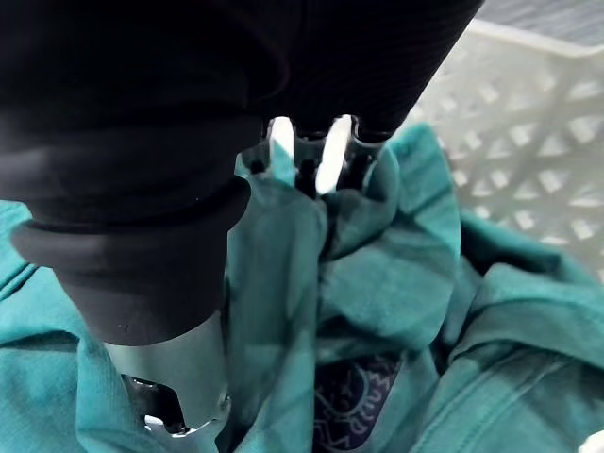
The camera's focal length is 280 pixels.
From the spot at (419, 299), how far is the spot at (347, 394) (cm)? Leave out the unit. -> 4.6
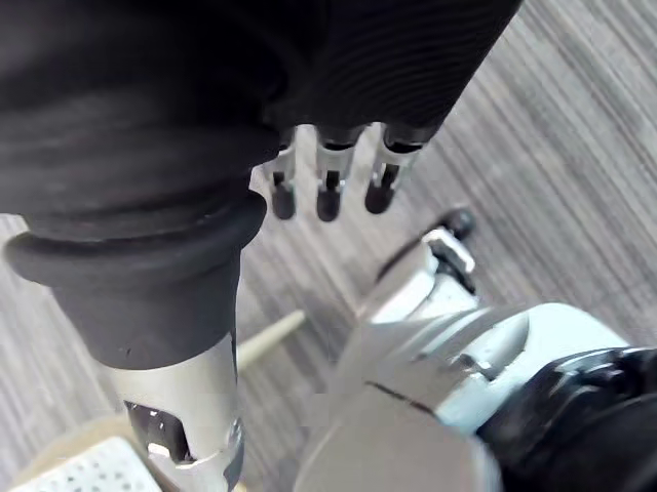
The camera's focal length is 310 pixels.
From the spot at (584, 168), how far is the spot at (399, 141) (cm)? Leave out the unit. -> 51.9
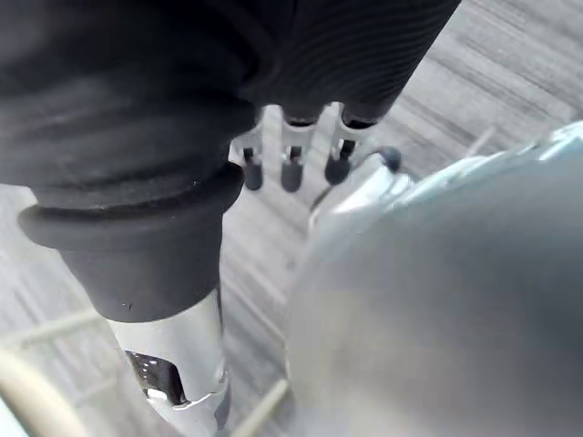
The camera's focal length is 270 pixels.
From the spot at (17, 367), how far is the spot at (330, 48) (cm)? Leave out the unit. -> 48.9
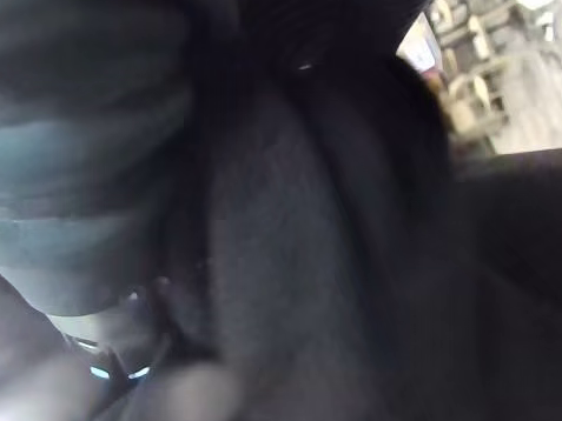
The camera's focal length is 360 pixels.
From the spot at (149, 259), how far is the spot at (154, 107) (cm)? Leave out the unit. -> 3.7
